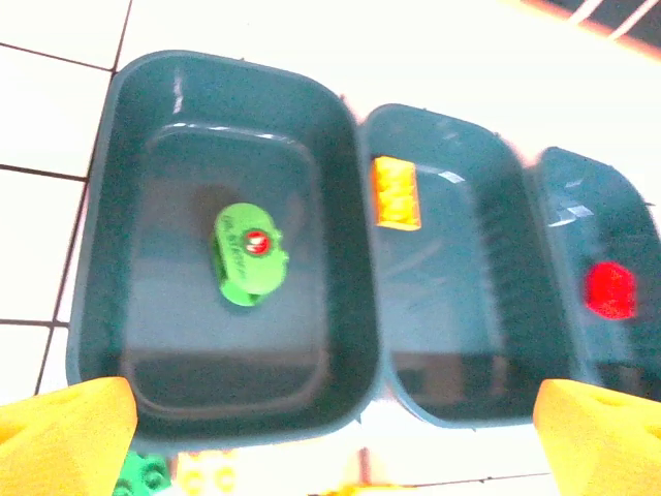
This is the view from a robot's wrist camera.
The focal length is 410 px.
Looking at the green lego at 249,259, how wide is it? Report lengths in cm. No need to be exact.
4 cm.
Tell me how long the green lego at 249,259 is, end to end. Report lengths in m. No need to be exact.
0.07 m.
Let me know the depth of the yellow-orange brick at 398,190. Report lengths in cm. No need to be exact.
35 cm.
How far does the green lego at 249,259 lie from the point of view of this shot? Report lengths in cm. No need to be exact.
26 cm.
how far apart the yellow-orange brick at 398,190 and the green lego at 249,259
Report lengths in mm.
151 mm.
